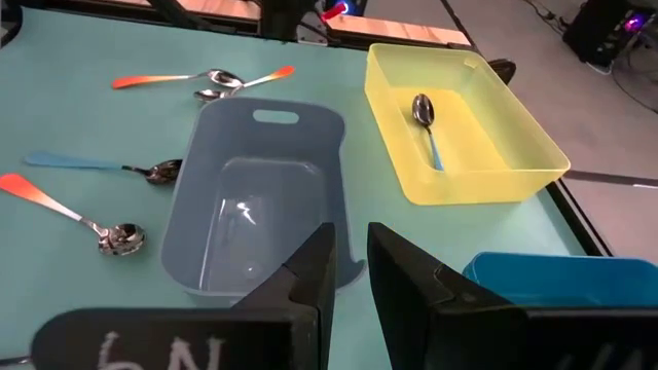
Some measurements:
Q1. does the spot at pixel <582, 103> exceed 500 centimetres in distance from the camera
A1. No

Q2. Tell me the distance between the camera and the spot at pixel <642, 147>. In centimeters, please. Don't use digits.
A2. Two hundred ten centimetres

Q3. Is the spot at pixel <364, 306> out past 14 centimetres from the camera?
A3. Yes

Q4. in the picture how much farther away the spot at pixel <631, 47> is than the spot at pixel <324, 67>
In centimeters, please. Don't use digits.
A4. Two hundred thirty-two centimetres

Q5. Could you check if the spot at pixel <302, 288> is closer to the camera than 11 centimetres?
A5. Yes

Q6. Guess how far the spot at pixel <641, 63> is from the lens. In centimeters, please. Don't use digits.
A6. Two hundred eighty-one centimetres

